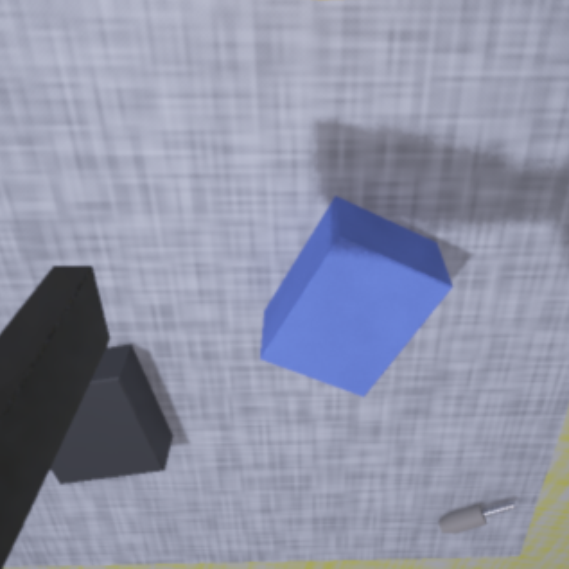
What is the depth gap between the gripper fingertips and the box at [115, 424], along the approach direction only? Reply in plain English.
The approach-axis offset between the TCP and the box at [115, 424] is 8.4 cm.
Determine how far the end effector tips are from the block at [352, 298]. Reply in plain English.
The straight-line distance between the gripper tips and the block at [352, 298] is 9.9 cm.
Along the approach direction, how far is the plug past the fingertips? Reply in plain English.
Ignoring sideways offset, the plug is ahead of the fingertips along the approach axis by 10.3 cm.
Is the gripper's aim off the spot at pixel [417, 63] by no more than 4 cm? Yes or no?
Yes
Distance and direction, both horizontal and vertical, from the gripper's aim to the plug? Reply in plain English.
The lateral and vertical move bringing the gripper in line with the plug is 6.9 cm right and 22.5 cm down.
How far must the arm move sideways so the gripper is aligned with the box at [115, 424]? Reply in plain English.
To line the gripper up with the box at [115, 424], it needs to move 9.7 cm left.
